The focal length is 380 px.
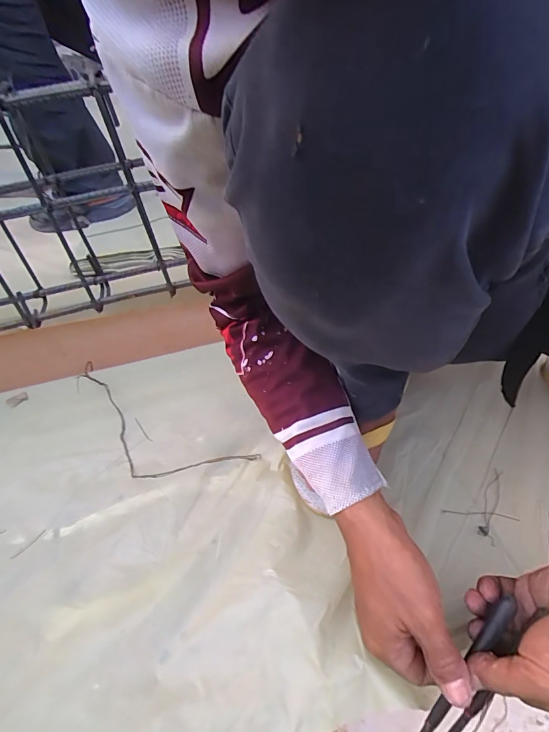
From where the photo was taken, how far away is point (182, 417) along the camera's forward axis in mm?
533

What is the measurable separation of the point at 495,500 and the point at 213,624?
0.32 m

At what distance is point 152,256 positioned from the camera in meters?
0.77

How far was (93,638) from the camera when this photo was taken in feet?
1.13

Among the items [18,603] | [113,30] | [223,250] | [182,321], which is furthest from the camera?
[182,321]

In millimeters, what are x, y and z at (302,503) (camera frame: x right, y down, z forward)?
(31, 152, 416)

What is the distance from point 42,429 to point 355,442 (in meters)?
0.46

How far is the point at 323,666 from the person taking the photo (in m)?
0.31

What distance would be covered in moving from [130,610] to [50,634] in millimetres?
75

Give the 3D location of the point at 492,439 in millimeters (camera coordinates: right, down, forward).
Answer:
(267, 90, 459)

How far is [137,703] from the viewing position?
1.037 feet

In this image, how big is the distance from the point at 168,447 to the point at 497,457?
40.7 centimetres

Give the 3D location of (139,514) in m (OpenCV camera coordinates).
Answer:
(-0.157, 0.173, 0.437)

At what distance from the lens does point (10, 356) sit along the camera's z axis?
0.69 meters

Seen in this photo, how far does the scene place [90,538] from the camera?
419 mm

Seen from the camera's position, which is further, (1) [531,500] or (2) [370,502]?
(1) [531,500]

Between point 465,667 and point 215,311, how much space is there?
340 mm

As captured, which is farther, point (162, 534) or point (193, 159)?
point (162, 534)

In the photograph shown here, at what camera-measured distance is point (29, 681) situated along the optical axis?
1.069 ft

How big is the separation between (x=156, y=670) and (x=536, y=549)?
1.215 ft

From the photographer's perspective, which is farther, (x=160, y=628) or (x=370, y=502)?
(x=160, y=628)

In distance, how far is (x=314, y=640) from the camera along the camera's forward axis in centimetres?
31.7

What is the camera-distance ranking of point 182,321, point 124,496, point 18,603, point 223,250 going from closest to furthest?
point 223,250, point 18,603, point 124,496, point 182,321
